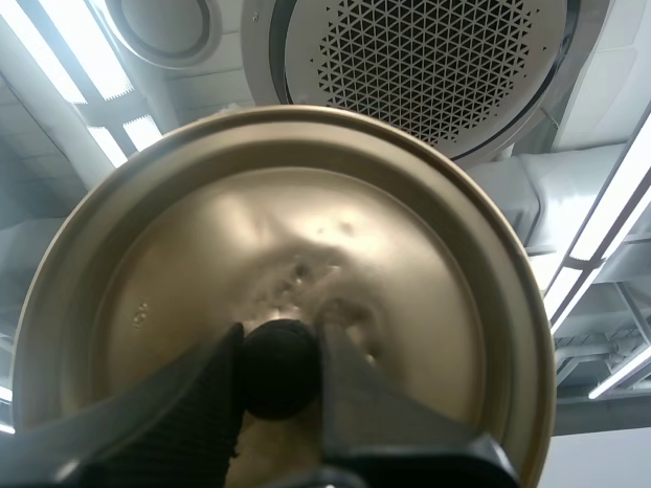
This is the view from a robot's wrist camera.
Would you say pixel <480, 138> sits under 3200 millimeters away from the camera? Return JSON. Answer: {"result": true}
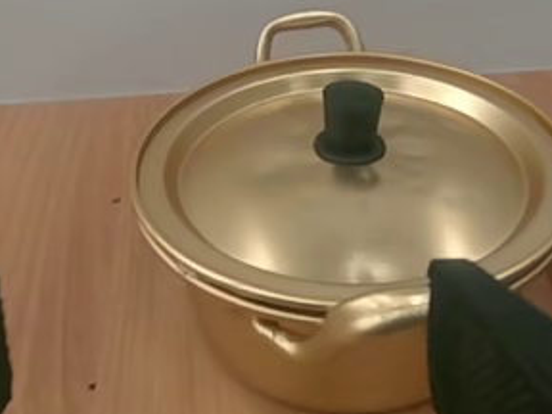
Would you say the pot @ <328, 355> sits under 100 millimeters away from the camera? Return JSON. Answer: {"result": false}
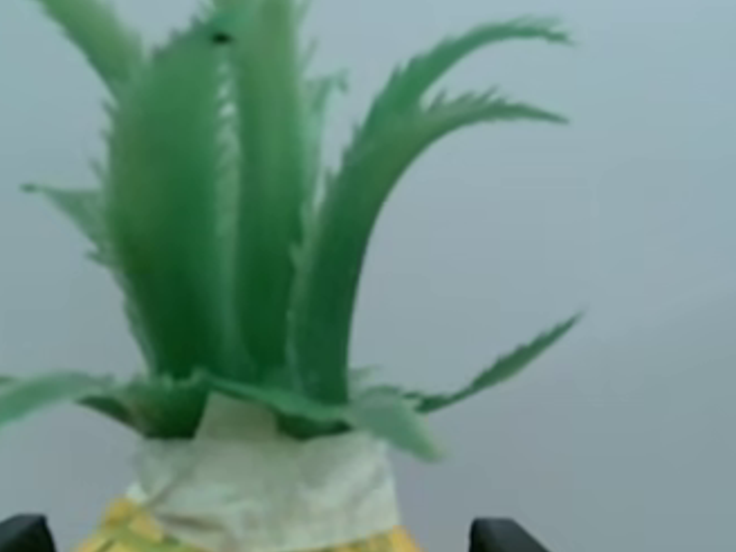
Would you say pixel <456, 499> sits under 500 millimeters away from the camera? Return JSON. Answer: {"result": true}
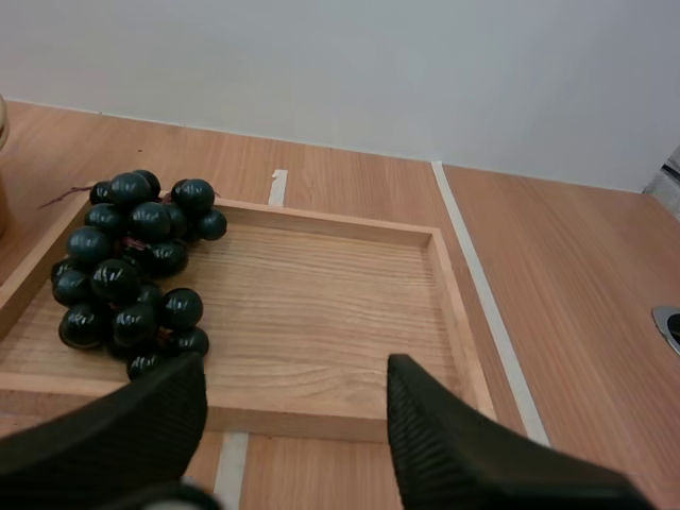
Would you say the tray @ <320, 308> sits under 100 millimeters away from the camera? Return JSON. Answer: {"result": false}
